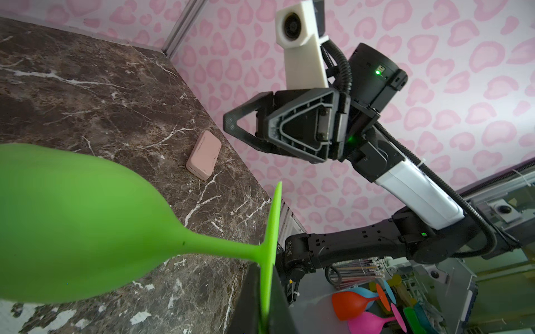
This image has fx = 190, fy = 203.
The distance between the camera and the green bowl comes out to 87 mm.
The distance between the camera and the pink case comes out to 524 mm.
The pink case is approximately 74 mm in width.
